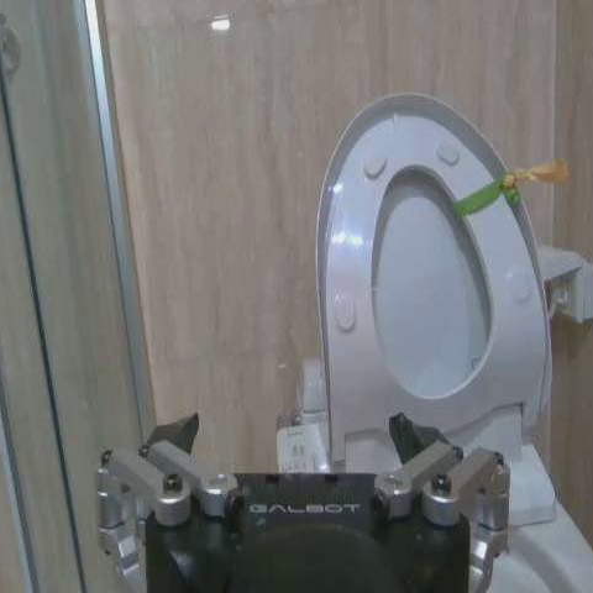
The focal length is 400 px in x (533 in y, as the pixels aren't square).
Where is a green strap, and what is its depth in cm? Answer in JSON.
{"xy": [488, 194], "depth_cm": 67.2}
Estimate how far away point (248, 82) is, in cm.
93.1
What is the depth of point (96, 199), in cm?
90.9
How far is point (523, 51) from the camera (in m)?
0.955
